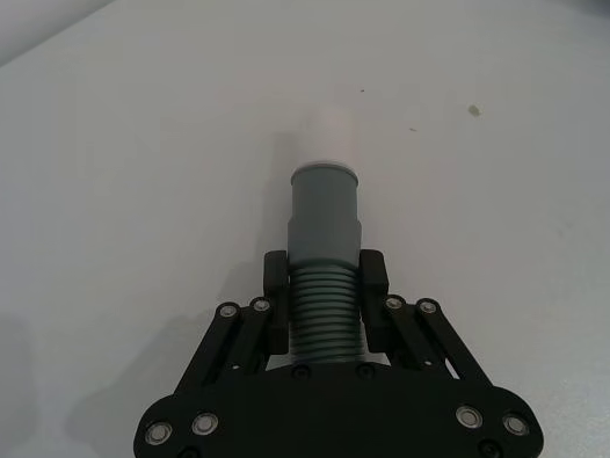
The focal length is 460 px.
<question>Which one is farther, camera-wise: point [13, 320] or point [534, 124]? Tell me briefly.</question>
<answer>Of point [13, 320] and point [534, 124], the one with the larger depth is point [534, 124].</answer>
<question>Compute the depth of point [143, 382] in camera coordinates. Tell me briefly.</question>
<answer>In this image, the depth of point [143, 382] is roughly 16.0 cm.</answer>
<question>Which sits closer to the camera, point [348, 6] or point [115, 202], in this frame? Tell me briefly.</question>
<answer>Comparing point [348, 6] and point [115, 202], the smaller distance from the camera belongs to point [115, 202].</answer>
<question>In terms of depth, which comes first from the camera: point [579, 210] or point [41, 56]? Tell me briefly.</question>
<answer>In the comparison between point [579, 210] and point [41, 56], the closer to the camera is point [579, 210].</answer>
